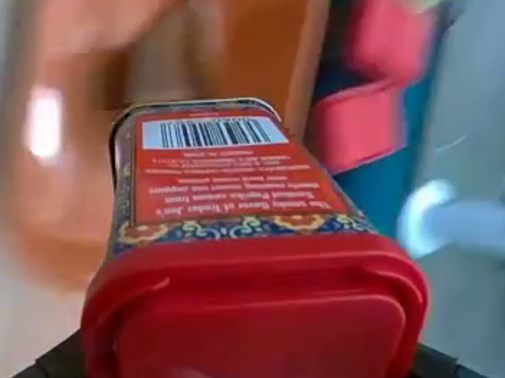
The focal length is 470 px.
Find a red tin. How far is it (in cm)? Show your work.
Pixel: (246, 272)
Opposite edges: (85, 299), (428, 299)
Apparent size = 428 - 85 = 343 px
Real size ≈ 4.7 cm
Distance from the camera = focal length · real size / apparent size = 470 · 4.7 / 343 = 6.4 cm
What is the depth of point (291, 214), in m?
0.070
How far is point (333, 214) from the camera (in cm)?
7.0
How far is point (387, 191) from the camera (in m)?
0.348
